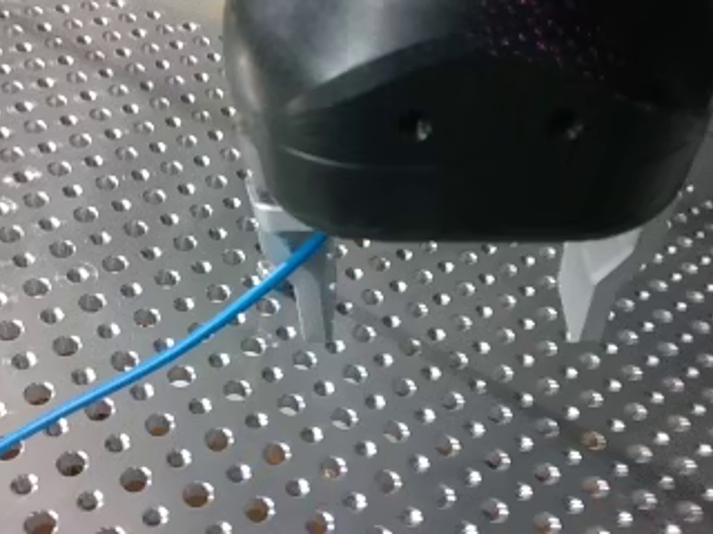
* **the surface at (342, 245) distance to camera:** 29.8 centimeters.
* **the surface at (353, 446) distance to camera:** 23.5 centimeters.
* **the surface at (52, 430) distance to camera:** 22.3 centimeters.
